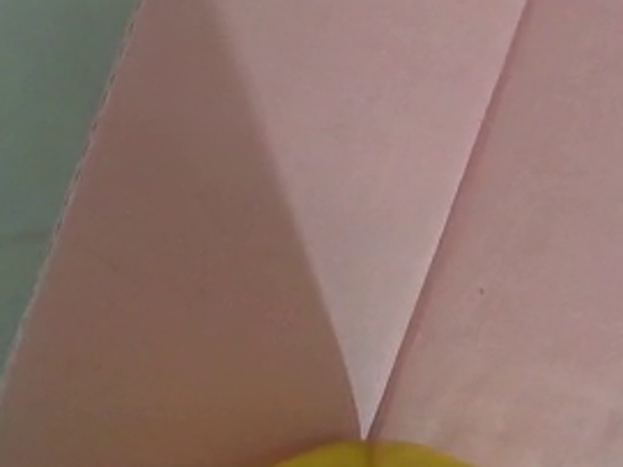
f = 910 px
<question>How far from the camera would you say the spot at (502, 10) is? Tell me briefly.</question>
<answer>The camera sees the spot at (502, 10) at a depth of 8.8 cm.</answer>
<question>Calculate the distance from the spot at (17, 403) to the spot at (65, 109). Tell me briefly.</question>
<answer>The estimated distance from the spot at (65, 109) to the spot at (17, 403) is 2.8 cm.</answer>
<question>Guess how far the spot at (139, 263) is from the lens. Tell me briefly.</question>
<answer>The camera is separated from the spot at (139, 263) by 8.6 cm.</answer>
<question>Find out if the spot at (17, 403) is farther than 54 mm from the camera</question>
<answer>yes</answer>
